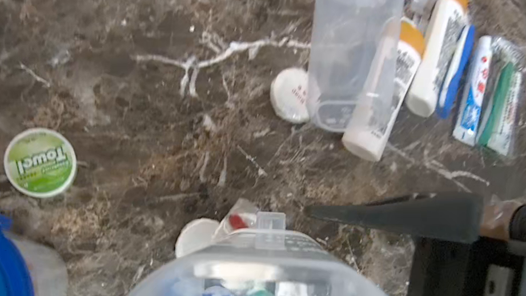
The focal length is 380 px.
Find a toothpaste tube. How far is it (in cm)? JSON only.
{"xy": [468, 123], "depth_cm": 39.5}
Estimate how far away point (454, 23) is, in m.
0.37
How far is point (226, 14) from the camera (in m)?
0.34
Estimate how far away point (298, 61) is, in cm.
35.3
